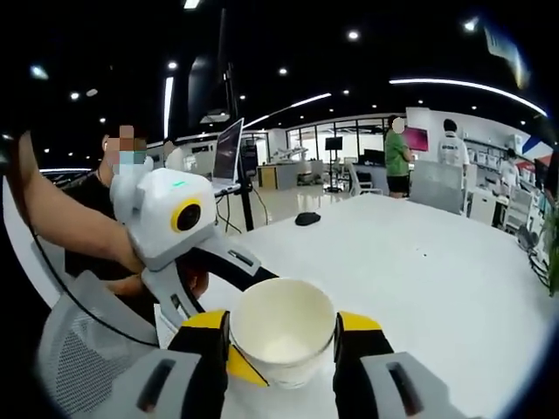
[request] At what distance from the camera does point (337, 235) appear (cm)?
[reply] 55.6 cm
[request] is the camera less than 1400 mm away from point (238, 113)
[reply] yes
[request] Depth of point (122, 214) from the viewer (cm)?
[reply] 9.8 cm
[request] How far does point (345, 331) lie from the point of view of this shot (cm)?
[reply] 8.4 cm
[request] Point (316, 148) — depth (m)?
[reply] 5.176 m
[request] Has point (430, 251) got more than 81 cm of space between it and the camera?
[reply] no
